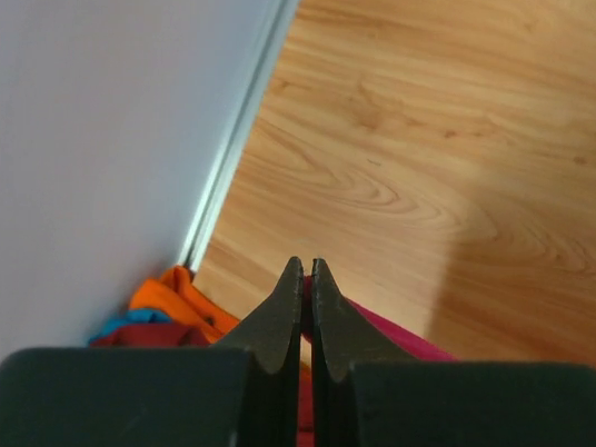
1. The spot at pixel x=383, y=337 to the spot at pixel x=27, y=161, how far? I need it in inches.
That's roughly 12.3 in.
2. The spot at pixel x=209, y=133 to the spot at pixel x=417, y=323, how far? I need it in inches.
That's roughly 11.1 in.
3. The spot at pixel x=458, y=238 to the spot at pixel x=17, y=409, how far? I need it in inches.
That's roughly 13.7 in.
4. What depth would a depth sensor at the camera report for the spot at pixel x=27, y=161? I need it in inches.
The depth is 12.1 in.
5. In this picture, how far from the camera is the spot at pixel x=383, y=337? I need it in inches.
Roughly 3.1 in.
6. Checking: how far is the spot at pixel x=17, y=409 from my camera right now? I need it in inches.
That's 1.2 in.
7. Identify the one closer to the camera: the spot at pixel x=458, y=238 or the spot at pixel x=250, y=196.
The spot at pixel x=458, y=238 is closer.
